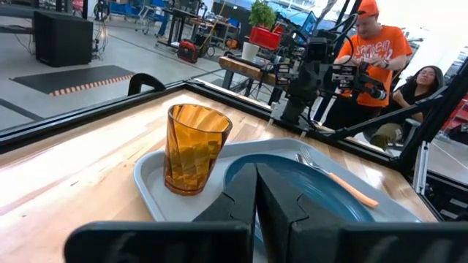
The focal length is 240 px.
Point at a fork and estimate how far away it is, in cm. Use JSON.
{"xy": [364, 199], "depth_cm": 47.5}
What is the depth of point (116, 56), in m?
4.048
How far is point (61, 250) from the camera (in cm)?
22.9
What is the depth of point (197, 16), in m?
5.235
